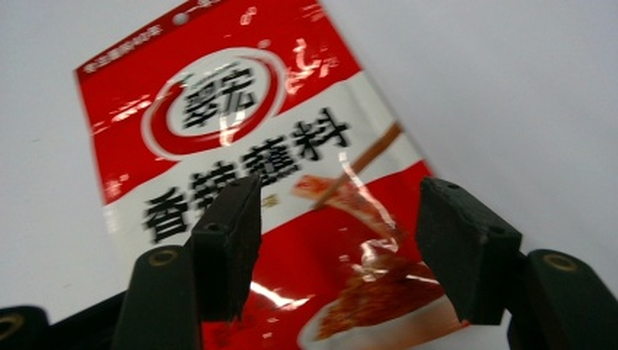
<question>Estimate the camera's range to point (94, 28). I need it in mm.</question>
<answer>Approximately 220 mm.</answer>
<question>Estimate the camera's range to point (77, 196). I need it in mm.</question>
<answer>Approximately 178 mm.</answer>
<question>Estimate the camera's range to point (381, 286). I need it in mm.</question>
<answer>Approximately 124 mm.</answer>
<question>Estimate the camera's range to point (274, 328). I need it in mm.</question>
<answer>Approximately 126 mm.</answer>
